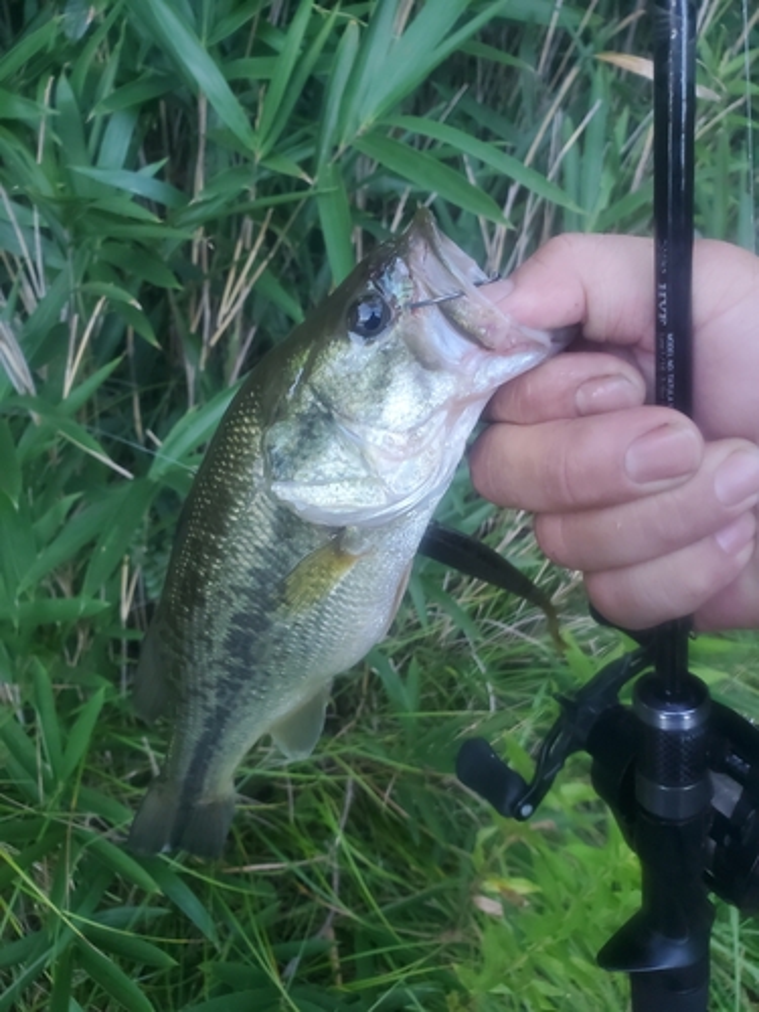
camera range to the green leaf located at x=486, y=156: 640 mm
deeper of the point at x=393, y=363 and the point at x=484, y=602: the point at x=484, y=602
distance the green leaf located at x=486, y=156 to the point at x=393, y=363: 205 mm
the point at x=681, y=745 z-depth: 437 mm
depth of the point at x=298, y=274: 760 mm
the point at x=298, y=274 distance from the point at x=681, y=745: 413 mm
